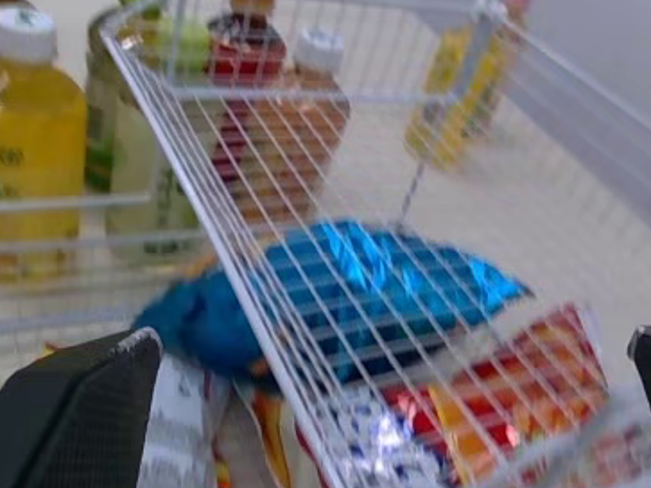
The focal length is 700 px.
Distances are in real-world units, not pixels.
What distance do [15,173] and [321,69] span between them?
0.18 meters

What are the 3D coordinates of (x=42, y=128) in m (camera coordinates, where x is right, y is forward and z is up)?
(-0.142, 0.360, 0.058)

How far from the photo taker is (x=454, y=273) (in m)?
0.36

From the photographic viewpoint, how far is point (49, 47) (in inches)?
13.97

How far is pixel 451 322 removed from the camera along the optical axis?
0.34 m

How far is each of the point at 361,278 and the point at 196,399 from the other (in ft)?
0.32

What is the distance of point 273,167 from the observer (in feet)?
1.49

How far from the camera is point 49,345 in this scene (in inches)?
14.72

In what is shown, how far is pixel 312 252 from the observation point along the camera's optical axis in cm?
35.8

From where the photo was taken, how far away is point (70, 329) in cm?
40.6

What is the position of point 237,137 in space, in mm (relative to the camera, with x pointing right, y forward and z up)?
(-53, 431, 64)

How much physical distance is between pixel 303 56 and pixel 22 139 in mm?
169

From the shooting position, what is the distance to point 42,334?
1.306 feet

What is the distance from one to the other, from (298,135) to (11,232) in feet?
0.58

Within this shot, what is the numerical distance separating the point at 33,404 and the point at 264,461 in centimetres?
30.4

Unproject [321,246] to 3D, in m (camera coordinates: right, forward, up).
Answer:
(-0.002, 0.357, -0.002)

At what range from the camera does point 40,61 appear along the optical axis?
0.35 m
